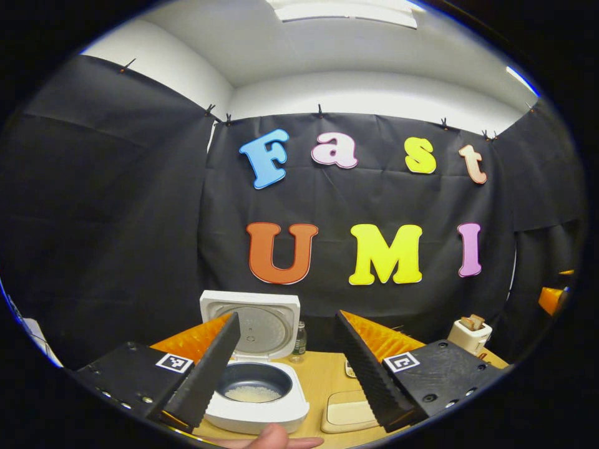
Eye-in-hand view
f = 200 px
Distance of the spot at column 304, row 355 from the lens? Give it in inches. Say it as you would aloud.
Twenty-four inches

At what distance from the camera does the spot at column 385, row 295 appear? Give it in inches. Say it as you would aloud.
Twenty-nine inches

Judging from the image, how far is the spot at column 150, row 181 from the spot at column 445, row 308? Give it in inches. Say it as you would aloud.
Fifty-eight inches

